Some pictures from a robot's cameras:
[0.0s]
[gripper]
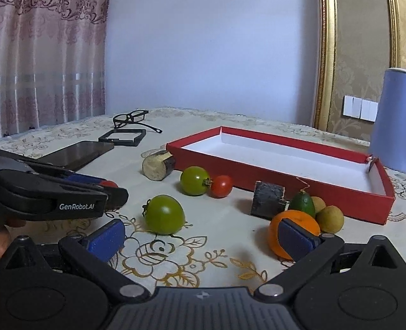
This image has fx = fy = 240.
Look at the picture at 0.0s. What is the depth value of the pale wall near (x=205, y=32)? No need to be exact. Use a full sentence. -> In camera coordinates, the pale wall near (x=205, y=32) has a depth of 1.08 metres.
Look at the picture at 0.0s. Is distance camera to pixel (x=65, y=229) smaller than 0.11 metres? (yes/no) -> No.
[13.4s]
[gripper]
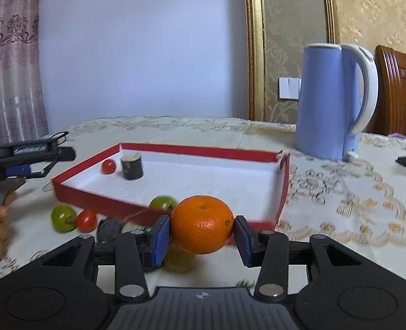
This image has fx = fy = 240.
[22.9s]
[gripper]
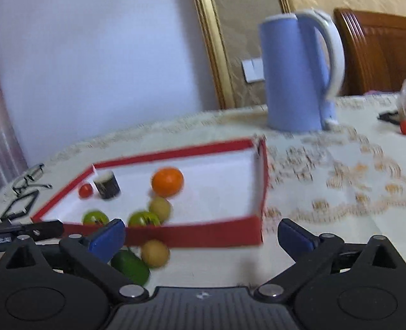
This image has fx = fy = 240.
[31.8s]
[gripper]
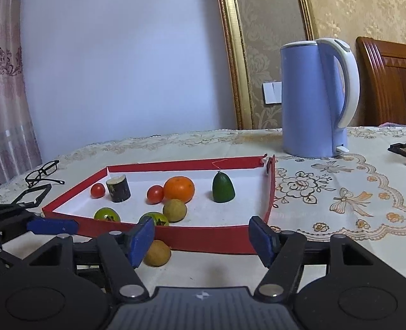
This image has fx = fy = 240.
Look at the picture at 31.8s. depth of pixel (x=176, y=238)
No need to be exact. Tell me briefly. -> The distance between the lens and pixel (x=176, y=238) is 0.22 metres.
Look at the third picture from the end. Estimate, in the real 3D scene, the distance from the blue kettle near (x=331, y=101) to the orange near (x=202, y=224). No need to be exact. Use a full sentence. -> Measured point to point, the blue kettle near (x=331, y=101) and the orange near (x=202, y=224) are 0.39 metres apart.
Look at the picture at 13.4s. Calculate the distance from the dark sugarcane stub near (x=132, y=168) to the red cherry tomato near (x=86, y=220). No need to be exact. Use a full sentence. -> From the dark sugarcane stub near (x=132, y=168) to the red cherry tomato near (x=86, y=220) it is 0.13 metres.
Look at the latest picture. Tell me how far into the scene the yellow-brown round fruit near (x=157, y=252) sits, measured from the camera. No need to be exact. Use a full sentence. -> The image puts the yellow-brown round fruit near (x=157, y=252) at a depth of 0.21 metres.
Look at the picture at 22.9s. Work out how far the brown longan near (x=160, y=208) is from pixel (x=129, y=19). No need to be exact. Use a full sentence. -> The Euclidean distance from the brown longan near (x=160, y=208) to pixel (x=129, y=19) measures 1.02 metres.
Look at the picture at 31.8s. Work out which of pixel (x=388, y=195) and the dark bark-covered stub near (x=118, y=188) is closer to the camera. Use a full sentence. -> For pixel (x=388, y=195) versus the dark bark-covered stub near (x=118, y=188), closer to the camera is pixel (x=388, y=195).
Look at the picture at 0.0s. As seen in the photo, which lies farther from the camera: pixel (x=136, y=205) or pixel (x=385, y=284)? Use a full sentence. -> Of pixel (x=136, y=205) and pixel (x=385, y=284), the one sitting further away is pixel (x=136, y=205).
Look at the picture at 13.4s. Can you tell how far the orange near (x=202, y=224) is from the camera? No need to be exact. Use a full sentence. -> From where the picture was taken, the orange near (x=202, y=224) is about 0.13 metres away.
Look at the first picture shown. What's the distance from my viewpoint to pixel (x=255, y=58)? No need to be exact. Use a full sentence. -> The estimated depth of pixel (x=255, y=58) from the camera is 1.05 metres.
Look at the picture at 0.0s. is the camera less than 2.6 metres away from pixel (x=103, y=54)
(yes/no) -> Yes.
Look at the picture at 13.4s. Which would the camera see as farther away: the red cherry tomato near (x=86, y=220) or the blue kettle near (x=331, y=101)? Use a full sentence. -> Of the red cherry tomato near (x=86, y=220) and the blue kettle near (x=331, y=101), the more remote from the camera is the blue kettle.
